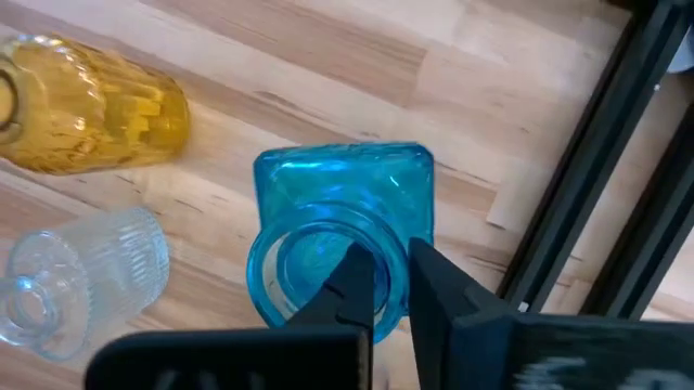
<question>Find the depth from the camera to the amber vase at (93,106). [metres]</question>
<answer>approximately 0.145m</answer>
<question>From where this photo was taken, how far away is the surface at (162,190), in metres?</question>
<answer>approximately 0.230m</answer>
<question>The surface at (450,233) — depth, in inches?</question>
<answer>approximately 9.0in</answer>
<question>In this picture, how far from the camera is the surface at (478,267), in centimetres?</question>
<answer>approximately 23.0cm</answer>
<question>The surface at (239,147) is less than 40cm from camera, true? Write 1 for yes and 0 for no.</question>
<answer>1</answer>
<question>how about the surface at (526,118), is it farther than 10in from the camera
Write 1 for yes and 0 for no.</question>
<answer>0</answer>
